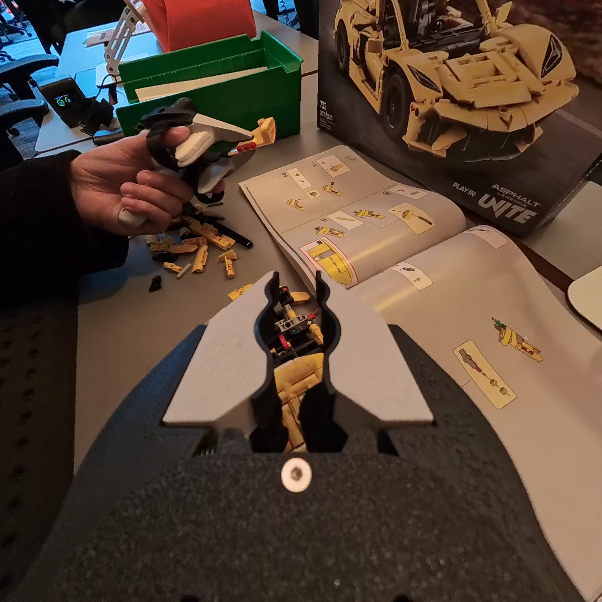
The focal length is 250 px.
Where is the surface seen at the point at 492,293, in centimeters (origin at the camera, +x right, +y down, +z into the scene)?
(17.6, -0.7, 23.3)

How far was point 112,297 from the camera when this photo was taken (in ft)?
0.99

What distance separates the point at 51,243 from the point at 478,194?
47.2 cm

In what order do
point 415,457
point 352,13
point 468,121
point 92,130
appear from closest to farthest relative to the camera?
point 415,457, point 468,121, point 352,13, point 92,130

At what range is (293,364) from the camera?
0.17 meters

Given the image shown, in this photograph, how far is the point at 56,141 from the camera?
54.3cm

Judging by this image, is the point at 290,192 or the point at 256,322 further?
the point at 290,192

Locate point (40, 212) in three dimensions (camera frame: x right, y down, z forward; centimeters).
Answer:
(-25.3, -8.6, 24.5)

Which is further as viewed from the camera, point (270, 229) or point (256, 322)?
point (270, 229)

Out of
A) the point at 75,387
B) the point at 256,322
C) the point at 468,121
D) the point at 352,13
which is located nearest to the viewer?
the point at 256,322

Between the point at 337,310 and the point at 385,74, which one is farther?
the point at 385,74

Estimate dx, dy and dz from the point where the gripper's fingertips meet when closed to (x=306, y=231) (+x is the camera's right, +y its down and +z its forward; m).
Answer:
(0.007, -0.070, 0.158)

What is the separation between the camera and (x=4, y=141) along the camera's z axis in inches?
25.57

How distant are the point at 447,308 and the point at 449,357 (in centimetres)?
4.3

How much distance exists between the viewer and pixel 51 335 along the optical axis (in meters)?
0.26

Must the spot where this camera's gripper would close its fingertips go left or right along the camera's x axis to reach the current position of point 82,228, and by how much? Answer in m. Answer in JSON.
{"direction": "left", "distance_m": 0.224}

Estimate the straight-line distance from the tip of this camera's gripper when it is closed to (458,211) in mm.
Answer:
236

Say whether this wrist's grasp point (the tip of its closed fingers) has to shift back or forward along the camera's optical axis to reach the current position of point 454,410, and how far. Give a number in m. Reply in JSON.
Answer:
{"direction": "back", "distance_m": 0.087}

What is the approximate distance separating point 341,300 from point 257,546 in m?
0.08

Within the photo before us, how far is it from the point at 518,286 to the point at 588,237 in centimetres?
13.9

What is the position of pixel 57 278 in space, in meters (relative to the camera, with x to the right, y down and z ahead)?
(-0.280, -0.026, 0.291)

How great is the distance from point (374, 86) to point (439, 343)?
0.34 m

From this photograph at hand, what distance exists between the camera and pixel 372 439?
5.8 centimetres

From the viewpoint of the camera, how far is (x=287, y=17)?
307.1 centimetres

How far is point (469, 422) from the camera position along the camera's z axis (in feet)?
0.21

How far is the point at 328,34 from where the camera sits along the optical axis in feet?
1.16

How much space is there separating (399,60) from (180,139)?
268 mm
